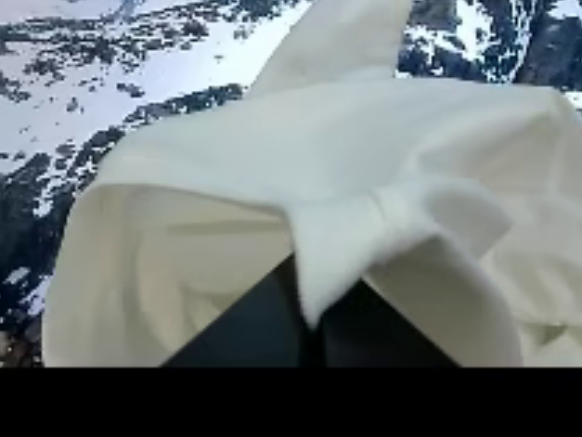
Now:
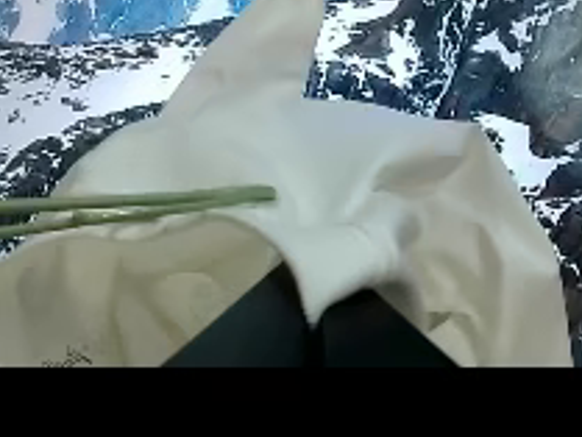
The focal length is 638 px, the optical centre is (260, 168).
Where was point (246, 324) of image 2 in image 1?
on the gripper
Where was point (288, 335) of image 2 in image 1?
on the gripper
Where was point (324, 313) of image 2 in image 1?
on the gripper
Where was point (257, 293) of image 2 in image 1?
on the gripper
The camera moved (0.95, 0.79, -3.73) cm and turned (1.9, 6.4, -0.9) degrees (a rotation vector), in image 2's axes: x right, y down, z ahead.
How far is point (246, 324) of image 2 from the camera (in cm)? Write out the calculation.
Same point in image 1: it moves with the camera, so can't triangulate
Depth: about 11.8 cm
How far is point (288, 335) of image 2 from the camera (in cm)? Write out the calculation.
Same point in image 1: it moves with the camera, so can't triangulate
Depth: about 11.6 cm
